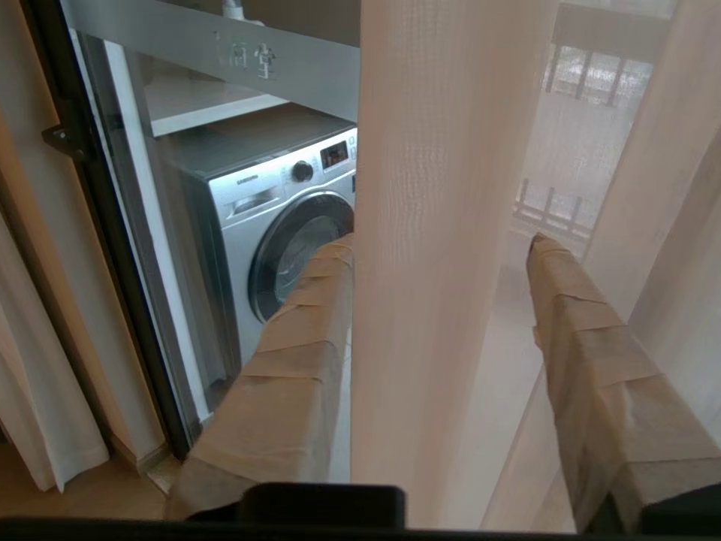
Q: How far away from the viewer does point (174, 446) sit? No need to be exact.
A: approximately 1.40 m
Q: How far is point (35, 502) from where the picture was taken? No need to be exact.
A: approximately 1.36 m
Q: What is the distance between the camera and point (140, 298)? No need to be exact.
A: approximately 1.06 m
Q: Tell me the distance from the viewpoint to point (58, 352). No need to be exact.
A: approximately 1.20 m
